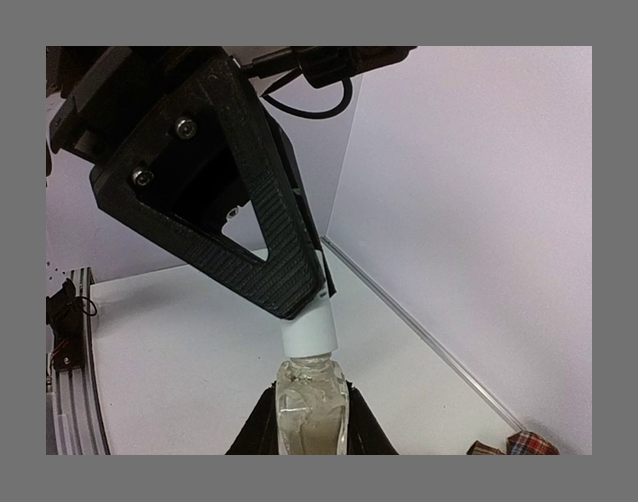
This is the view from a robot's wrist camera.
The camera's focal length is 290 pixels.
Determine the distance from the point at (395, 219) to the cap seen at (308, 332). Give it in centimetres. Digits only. 71.1
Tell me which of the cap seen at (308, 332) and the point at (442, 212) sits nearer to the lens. cap seen at (308, 332)
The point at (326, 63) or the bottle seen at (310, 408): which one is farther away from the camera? point at (326, 63)
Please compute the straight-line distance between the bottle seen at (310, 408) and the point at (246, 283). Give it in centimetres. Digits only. 3.9
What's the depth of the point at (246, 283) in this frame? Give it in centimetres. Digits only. 8.2
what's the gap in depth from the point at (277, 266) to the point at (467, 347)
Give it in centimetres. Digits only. 53.0
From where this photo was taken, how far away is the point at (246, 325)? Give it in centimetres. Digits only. 61.7
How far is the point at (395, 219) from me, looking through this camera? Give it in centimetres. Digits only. 75.1
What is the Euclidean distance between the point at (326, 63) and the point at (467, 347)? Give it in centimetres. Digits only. 69.5
